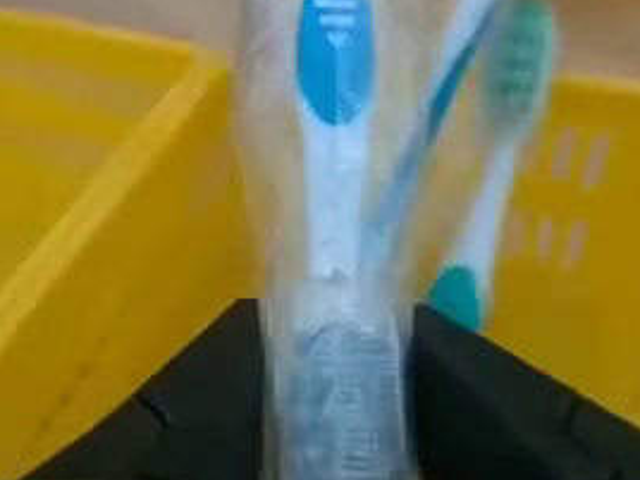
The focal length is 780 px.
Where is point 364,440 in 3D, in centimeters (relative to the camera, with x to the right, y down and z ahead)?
(0.5, 2.3, 9.0)

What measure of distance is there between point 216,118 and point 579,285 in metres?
0.10

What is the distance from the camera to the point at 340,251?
0.10 meters

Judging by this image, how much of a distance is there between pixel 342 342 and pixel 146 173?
9.2cm

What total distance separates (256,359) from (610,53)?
0.23m

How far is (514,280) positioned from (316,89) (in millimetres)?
121

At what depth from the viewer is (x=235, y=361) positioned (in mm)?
84

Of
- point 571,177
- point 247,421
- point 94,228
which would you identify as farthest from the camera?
point 571,177

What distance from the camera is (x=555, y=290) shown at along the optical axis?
20.5 cm

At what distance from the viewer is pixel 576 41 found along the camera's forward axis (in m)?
0.28

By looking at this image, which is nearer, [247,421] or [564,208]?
[247,421]

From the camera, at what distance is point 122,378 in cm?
17.7

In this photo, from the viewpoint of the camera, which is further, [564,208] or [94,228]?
[564,208]

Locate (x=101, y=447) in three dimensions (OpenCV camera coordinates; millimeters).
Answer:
(-18, 17, 64)

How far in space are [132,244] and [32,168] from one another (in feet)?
0.32

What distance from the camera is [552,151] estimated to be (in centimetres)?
18.5

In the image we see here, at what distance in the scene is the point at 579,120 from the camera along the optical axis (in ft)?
0.58

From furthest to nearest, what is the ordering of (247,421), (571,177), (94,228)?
(571,177) → (94,228) → (247,421)

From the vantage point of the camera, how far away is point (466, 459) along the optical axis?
3.18 inches

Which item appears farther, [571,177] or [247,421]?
[571,177]

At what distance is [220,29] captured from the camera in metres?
0.31

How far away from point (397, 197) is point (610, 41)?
21.2 cm

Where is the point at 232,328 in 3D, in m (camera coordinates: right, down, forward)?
(-0.011, 0.011, 0.094)
